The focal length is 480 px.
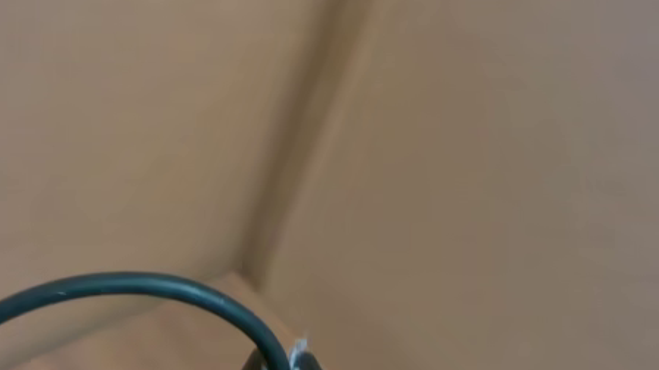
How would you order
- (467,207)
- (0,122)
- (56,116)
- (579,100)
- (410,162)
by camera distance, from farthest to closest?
(410,162) → (467,207) → (579,100) → (56,116) → (0,122)

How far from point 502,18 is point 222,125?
0.28 meters

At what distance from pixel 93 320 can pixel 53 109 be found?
295 millimetres

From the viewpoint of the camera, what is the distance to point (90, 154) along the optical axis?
0.41 meters

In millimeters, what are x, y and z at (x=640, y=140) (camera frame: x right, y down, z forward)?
(226, -32, 367)

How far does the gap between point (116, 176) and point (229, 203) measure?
18.1cm

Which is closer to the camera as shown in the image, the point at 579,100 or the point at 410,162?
the point at 579,100

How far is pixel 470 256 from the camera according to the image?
47.3 cm

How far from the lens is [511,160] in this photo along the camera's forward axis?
430 mm

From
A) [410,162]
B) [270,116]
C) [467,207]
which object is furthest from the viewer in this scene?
[270,116]

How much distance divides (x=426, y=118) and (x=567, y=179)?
13.7 centimetres

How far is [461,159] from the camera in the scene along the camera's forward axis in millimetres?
460

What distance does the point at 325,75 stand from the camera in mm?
549

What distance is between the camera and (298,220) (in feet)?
2.05

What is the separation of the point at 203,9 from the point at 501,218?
32.2cm

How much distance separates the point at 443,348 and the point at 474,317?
5.6 centimetres

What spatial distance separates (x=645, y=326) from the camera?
0.39 m

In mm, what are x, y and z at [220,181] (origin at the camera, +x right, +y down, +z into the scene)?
(-130, -4, 563)

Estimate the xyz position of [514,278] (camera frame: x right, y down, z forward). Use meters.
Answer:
(0.169, 0.086, 0.449)

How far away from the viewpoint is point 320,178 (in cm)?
58.5

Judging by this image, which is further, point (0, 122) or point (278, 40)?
point (278, 40)

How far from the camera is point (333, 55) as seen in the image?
535 mm

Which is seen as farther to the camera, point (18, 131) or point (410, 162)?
point (410, 162)
